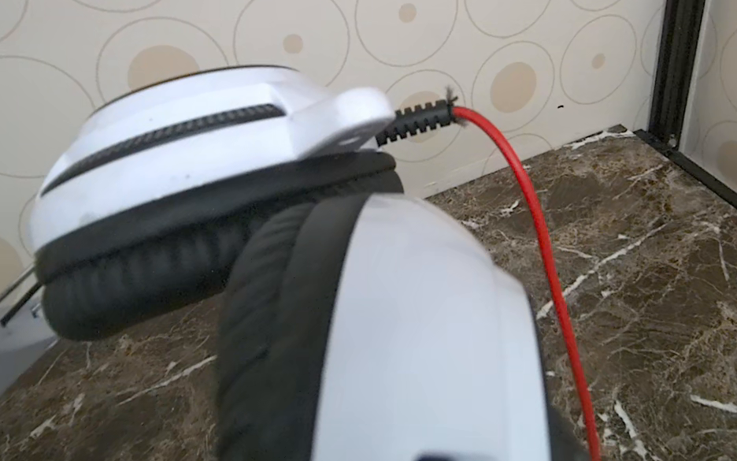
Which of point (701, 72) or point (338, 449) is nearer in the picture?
point (338, 449)

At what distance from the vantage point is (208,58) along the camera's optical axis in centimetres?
46.1

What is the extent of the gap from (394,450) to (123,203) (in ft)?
0.310

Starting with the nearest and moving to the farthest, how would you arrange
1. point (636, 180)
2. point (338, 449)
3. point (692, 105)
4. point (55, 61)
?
1. point (338, 449)
2. point (55, 61)
3. point (636, 180)
4. point (692, 105)

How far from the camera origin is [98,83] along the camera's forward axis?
45.0cm

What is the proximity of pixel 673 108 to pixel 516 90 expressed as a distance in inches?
8.31

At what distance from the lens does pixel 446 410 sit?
68 mm

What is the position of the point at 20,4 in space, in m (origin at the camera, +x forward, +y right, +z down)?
(0.399, -0.256, -0.160)

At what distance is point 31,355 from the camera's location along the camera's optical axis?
0.187 m

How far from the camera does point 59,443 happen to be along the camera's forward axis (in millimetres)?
492

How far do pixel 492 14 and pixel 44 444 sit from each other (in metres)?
0.529

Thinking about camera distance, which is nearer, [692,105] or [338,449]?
[338,449]

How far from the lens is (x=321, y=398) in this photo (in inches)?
2.70

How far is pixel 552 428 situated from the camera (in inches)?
3.38

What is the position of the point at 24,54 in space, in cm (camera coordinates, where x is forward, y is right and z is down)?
(42.2, -26.4, -13.0)

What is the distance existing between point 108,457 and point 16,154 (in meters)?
0.241

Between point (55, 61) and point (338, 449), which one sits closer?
point (338, 449)

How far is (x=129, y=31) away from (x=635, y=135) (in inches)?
21.72

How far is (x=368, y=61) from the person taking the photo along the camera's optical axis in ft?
1.648

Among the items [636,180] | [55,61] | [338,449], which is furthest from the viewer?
[636,180]

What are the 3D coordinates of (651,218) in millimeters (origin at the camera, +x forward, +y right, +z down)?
(519, 290, -12)

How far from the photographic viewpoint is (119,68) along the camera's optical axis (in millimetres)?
447

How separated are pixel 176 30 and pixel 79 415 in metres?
0.314
